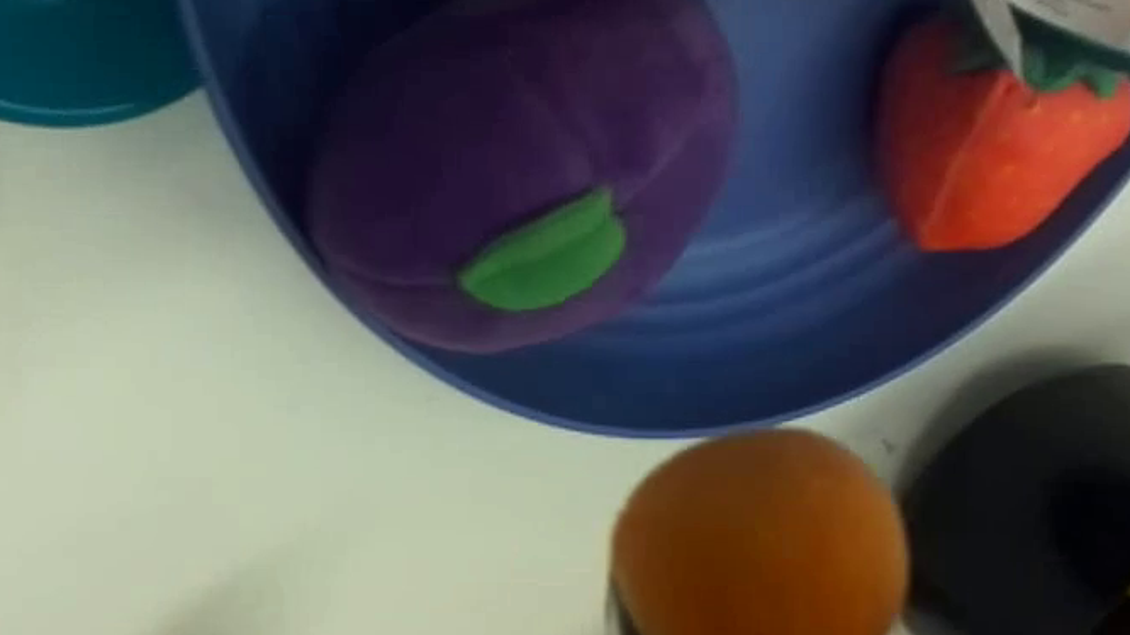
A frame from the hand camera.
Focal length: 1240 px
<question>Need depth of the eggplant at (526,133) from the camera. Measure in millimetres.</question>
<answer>Around 212 millimetres.</answer>
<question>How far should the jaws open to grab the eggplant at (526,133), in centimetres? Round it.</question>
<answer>Around 8 centimetres.</answer>
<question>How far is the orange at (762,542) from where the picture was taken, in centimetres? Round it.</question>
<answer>Around 14 centimetres.</answer>
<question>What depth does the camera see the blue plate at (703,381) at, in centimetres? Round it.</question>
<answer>Around 31 centimetres.</answer>
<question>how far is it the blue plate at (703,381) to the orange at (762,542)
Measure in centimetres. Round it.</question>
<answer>Around 18 centimetres.</answer>
